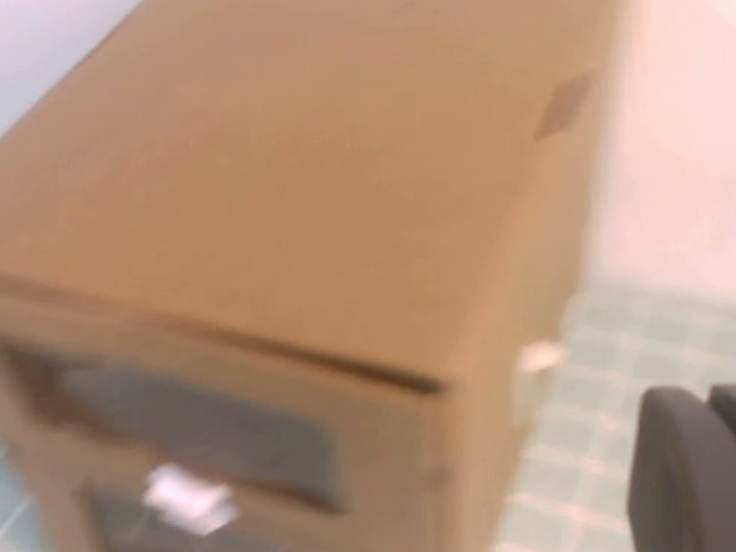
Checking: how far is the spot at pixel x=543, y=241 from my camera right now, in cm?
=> Depth: 47.4cm.
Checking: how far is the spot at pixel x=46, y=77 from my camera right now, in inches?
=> Maybe 32.2in.
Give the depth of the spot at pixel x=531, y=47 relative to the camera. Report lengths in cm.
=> Close to 49.7cm.
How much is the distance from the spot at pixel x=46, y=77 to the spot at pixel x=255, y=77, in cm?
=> Somewhere around 39.7cm.
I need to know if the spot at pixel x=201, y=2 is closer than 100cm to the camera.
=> Yep.
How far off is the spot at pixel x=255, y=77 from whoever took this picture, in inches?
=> 19.7in.
